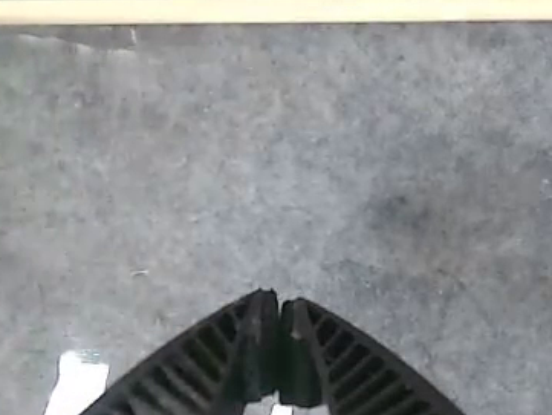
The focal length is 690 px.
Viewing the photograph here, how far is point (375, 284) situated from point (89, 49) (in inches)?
3.46

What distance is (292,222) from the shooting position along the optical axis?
0.163 m

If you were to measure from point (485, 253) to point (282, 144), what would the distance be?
53mm

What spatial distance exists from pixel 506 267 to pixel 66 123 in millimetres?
109

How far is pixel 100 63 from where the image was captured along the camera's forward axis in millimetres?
168

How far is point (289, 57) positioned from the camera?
0.531 ft

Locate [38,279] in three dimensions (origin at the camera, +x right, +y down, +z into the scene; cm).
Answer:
(-5.7, 1.7, 17.2)

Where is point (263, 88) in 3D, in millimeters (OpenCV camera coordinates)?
(-3, -28, 163)

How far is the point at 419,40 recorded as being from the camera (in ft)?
0.516

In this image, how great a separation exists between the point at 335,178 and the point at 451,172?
27mm

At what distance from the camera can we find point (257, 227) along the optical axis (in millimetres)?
164

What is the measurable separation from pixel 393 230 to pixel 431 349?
29 millimetres

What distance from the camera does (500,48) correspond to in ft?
0.508

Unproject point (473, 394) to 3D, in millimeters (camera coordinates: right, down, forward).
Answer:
(45, 43, 158)

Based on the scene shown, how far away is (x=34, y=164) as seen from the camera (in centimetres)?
17.2

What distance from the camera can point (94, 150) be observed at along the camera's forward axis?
16.9cm

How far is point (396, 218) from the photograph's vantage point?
0.523 ft

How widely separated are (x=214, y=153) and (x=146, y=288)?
3.6 cm
